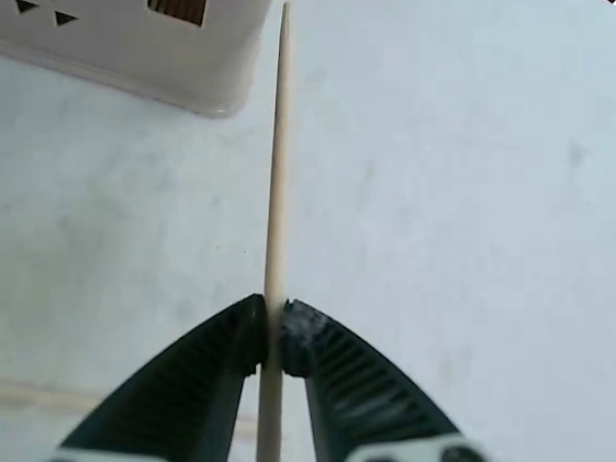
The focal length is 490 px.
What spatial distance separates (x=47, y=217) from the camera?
0.221 metres

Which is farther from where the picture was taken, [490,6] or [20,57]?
[490,6]

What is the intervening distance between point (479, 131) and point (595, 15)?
18.2 cm

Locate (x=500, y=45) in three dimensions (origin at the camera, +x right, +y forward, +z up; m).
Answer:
(0.134, 0.349, 0.130)

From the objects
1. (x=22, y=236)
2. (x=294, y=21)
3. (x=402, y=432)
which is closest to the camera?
(x=402, y=432)

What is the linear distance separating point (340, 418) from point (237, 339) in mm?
34

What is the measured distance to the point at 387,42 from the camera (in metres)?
0.319

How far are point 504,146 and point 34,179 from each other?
267 millimetres

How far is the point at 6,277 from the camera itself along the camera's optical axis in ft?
0.682

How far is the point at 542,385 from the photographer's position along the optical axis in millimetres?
269

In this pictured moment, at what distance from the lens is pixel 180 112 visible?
0.846ft

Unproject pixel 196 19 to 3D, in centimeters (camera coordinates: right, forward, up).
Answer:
(-5.0, 22.5, 9.5)

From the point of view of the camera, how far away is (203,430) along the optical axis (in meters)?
0.088

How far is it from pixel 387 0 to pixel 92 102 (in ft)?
0.663

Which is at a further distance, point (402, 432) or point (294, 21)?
point (294, 21)

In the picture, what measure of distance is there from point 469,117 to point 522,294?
11.5cm

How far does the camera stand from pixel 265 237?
249mm

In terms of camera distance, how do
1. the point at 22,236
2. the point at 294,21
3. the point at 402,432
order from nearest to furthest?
1. the point at 402,432
2. the point at 22,236
3. the point at 294,21

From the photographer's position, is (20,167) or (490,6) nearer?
(20,167)

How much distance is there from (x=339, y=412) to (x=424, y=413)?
1.5 centimetres

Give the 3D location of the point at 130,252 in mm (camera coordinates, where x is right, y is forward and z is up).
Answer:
(-81, 227, -10)

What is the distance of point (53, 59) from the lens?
9.70 inches

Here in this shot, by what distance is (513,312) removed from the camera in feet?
0.914
